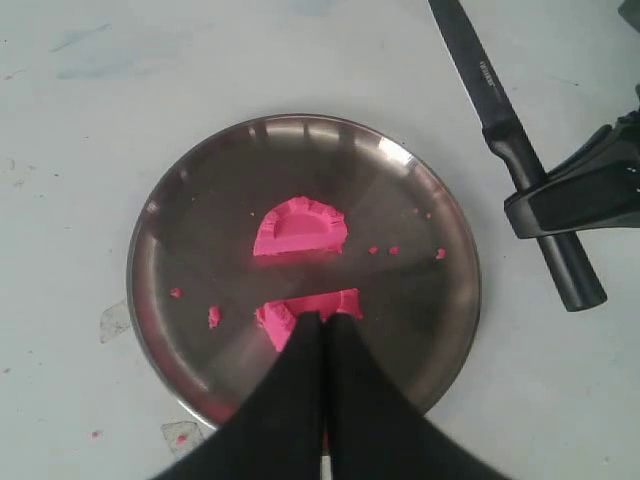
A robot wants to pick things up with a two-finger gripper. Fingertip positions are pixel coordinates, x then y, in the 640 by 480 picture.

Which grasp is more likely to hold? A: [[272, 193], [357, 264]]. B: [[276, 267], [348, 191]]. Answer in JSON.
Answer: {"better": "A", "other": "slips"}

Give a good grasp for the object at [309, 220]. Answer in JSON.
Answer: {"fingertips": [[241, 243], [350, 227]]}

